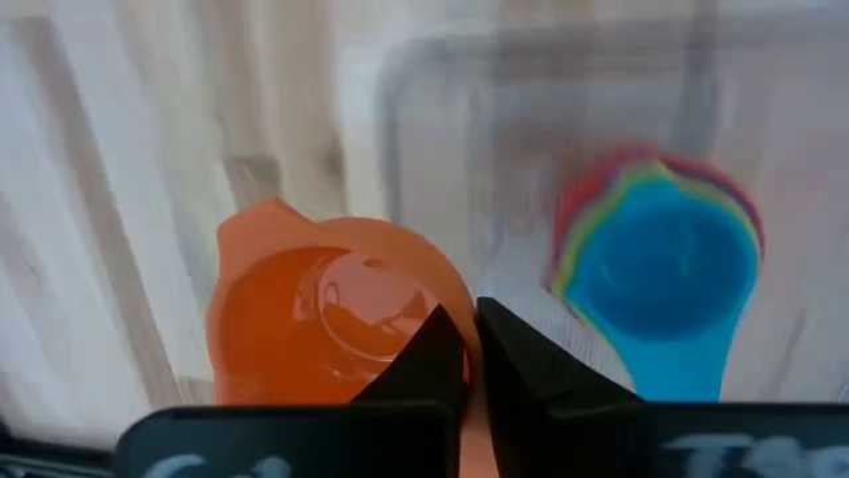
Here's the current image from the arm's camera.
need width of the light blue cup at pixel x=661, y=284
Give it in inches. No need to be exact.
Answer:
3
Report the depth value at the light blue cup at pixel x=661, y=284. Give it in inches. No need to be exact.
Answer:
7
